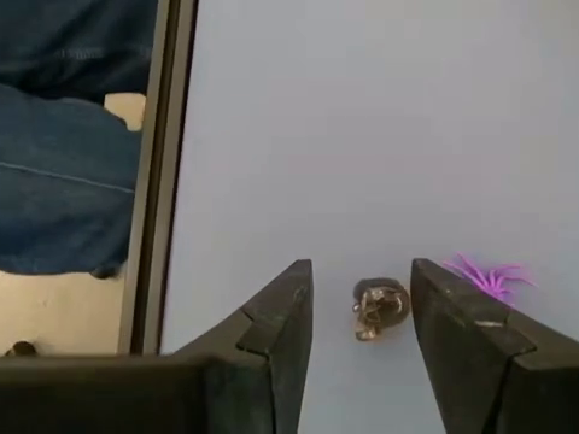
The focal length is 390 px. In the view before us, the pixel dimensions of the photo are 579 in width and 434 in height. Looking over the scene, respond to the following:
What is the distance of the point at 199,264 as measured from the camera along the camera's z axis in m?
0.175

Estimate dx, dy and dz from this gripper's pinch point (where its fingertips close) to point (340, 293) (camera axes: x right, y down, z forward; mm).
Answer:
(0, 11, 46)

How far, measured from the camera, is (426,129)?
0.152 meters

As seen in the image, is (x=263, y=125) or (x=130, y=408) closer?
(x=130, y=408)

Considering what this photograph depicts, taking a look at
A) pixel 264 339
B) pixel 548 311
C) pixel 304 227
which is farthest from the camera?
pixel 304 227

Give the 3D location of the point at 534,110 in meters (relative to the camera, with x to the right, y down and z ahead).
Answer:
(0.093, -0.040, 0.140)

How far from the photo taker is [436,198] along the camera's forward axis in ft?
0.482

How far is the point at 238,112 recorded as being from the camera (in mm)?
180

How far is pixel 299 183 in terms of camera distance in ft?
0.543

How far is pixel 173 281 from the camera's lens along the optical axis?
178 millimetres

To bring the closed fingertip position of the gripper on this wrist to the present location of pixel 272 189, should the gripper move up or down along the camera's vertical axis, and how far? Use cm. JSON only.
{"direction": "up", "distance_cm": 3.0}

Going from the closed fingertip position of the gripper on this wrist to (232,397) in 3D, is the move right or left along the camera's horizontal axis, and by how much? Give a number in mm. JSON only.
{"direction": "left", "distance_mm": 27}

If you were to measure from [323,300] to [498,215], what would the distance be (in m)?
0.074

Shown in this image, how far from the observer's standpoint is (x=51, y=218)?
33.8cm

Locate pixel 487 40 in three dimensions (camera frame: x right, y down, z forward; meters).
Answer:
(0.079, -0.071, 0.149)

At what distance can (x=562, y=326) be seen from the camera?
0.127 meters

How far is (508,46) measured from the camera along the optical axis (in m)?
0.146

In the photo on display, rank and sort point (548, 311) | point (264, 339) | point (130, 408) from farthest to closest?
point (548, 311)
point (264, 339)
point (130, 408)

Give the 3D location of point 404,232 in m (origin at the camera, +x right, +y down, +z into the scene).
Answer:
(0.045, 0.006, 0.149)

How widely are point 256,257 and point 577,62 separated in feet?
0.480

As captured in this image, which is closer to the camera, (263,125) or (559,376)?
(559,376)

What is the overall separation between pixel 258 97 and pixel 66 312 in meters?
0.969

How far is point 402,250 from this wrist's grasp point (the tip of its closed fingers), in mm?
47

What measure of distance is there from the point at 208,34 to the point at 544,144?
156 millimetres

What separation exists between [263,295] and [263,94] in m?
0.118

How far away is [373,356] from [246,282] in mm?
59
